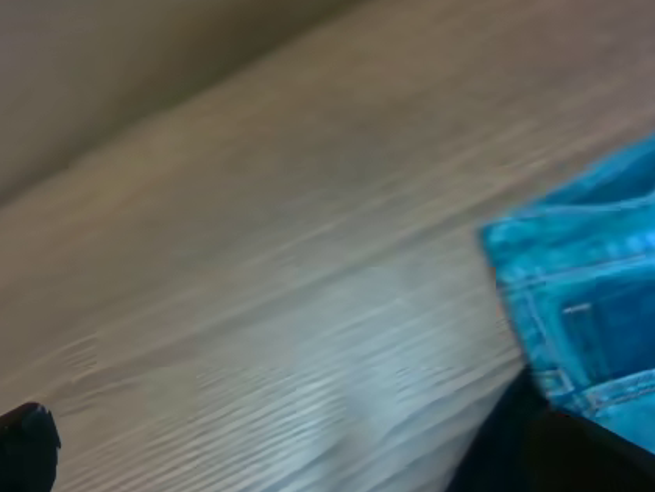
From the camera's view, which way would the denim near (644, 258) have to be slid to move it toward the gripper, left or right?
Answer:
Left
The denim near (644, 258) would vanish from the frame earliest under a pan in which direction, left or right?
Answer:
Left
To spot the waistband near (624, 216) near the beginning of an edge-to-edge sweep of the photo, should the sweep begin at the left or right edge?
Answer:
Right
